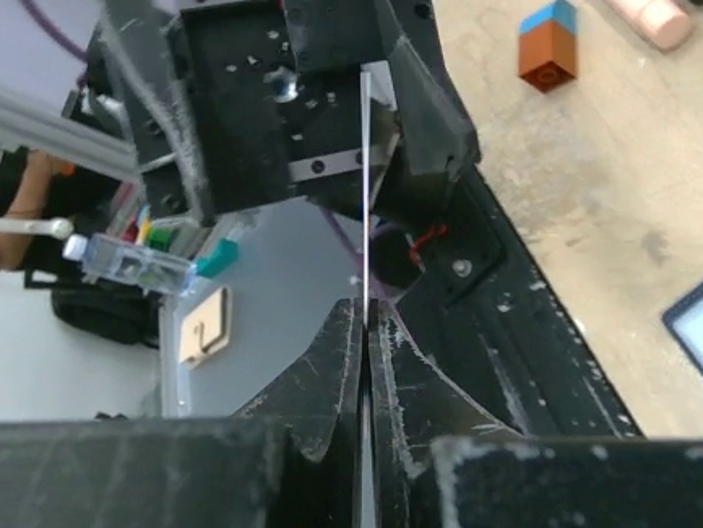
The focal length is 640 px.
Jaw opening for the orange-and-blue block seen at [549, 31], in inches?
My estimate is 1.6in.

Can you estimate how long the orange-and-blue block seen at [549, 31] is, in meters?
It's about 0.063m long.

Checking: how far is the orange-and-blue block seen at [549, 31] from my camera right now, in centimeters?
It's about 46.8cm away.

